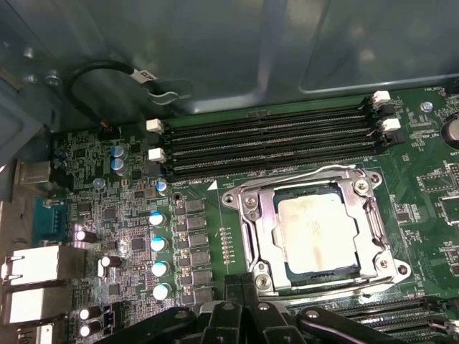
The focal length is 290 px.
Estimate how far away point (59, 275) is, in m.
0.141
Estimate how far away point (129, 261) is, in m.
0.168
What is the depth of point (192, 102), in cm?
19.2
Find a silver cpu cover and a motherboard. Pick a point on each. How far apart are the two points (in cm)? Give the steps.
Silver cpu cover: at (319, 232), depth ≈ 16.4 cm
Motherboard: at (168, 236), depth ≈ 17.2 cm
Difference across the image ≈ 8.9 cm
Depth difference = 17.2 - 16.4 = 0.8 cm
Straight-line distance = sqrt(difference across the image^2 + depth difference^2) = sqrt(8.9^2 + 0.8^2) = 8.9 cm
